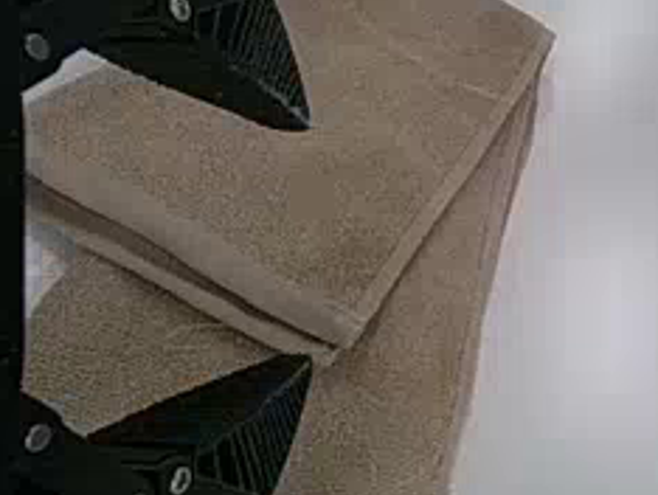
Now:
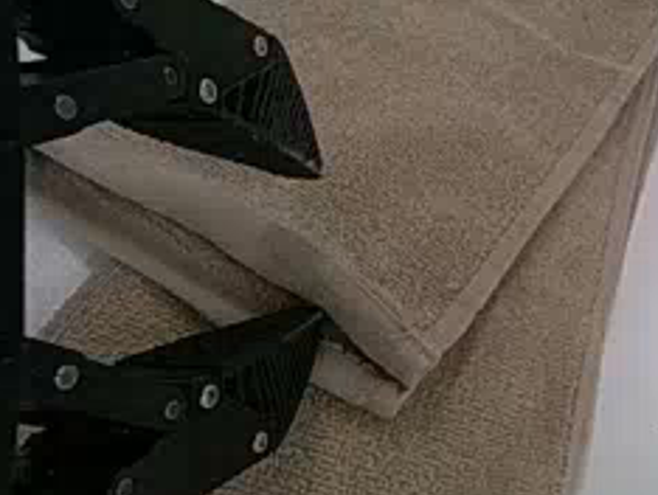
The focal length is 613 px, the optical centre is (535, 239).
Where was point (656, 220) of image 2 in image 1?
[526, 222]
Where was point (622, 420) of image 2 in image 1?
[499, 375]
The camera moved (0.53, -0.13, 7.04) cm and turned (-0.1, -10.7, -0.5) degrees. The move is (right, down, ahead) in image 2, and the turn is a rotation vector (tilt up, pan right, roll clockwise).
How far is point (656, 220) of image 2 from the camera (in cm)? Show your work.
In image 1: (526, 222)
Lens distortion: small
Without the rotation = (526, 222) rotated by (0.1, 10.7, 0.5) degrees = (642, 221)
Disparity in x = 642 − 656 = -14 px
Pixels from centre = 642 − 535 = 107 px
Depth = (focal length × move right − pixels from centre × move ahead) / disparity = (613 × 0.53 − 107 × 7.04) / (-14) = (324.89 − 753.28) / (-14) = -428.39 / (-14) = 30.6 cm
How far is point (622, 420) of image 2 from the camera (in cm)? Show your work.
In image 1: (499, 375)
Lens distortion: small
Without the rotation = (499, 375) rotated by (0.1, 10.7, 0.5) degrees = (613, 375)
Disparity in y = 375 − 420 = -45 px
Pixels from centre = 375 − 239 = 136 px
Depth = (focal length × move down − pixels from centre × move ahead) / disparity = (613 × (-0.13) − 136 × 7.04) / (-45) = (-79.69 − 957.44) / (-45) = -1037.13 / (-45) = 23.0 cm
